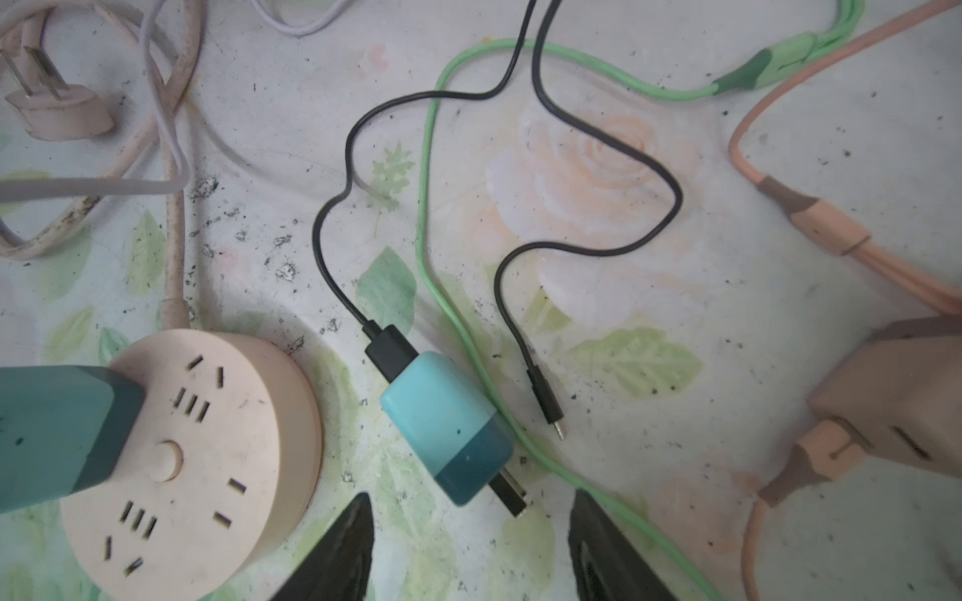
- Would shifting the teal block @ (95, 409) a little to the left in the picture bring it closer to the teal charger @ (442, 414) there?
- No
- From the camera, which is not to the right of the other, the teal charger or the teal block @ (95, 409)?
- The teal block
